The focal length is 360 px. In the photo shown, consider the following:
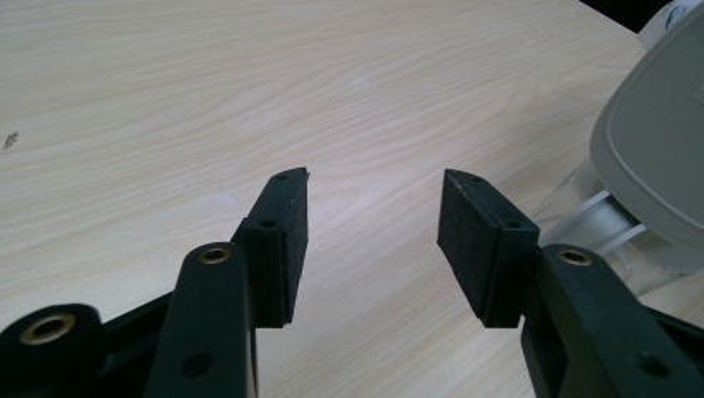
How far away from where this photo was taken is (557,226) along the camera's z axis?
17.2 centimetres

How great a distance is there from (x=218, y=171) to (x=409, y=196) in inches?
5.33

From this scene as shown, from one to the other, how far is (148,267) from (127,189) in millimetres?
60

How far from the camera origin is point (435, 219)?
0.824 ft

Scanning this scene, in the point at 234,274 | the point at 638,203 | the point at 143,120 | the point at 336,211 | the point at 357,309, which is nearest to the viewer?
the point at 234,274

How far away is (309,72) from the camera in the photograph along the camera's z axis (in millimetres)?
330

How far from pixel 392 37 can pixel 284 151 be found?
0.207m

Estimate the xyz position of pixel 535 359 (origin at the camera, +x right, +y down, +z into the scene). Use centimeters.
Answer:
(3.6, 3.2, 7.1)

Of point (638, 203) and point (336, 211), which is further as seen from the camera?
point (336, 211)

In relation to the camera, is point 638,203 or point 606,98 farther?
point 606,98

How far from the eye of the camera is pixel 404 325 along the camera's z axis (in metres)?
0.205

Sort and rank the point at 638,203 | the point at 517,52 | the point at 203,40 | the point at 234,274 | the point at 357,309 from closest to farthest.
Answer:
1. the point at 234,274
2. the point at 638,203
3. the point at 357,309
4. the point at 203,40
5. the point at 517,52

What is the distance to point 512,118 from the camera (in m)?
0.337

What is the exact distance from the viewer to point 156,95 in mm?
283

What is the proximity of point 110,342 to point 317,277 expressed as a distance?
0.154 metres

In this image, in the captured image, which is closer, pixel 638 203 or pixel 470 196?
pixel 470 196

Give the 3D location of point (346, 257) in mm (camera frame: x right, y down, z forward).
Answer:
(-4, 36, 224)

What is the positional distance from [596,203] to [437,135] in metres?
0.160

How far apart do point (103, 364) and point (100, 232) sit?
0.600 feet

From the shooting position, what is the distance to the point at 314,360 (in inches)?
7.34

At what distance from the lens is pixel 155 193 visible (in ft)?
0.757

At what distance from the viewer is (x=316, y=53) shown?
349mm

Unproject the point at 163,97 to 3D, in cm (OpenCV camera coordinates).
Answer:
(-14.9, -8.1, 28.3)
